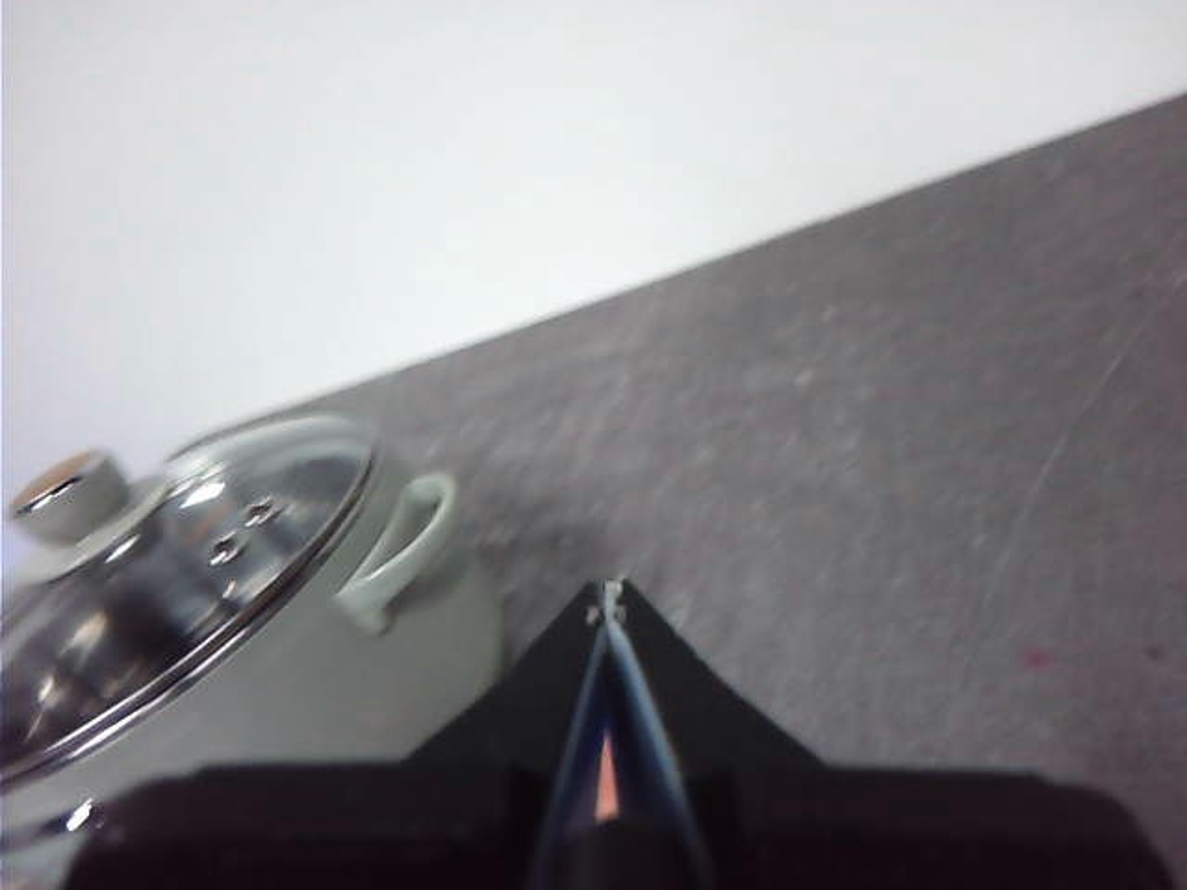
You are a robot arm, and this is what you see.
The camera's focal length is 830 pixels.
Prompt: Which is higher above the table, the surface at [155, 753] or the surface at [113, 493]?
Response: The surface at [113, 493]

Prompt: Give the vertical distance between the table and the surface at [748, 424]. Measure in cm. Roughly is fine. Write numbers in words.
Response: Zero centimetres

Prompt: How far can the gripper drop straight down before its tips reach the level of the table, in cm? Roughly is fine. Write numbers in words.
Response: Nineteen centimetres

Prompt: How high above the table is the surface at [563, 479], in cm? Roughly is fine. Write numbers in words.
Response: Zero centimetres

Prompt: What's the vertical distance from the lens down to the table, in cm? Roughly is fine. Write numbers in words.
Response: Twenty-seven centimetres

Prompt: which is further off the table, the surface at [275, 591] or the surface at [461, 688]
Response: The surface at [275, 591]

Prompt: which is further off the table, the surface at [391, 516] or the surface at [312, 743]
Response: The surface at [391, 516]

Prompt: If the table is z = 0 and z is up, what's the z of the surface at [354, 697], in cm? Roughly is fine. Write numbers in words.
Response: Eight centimetres

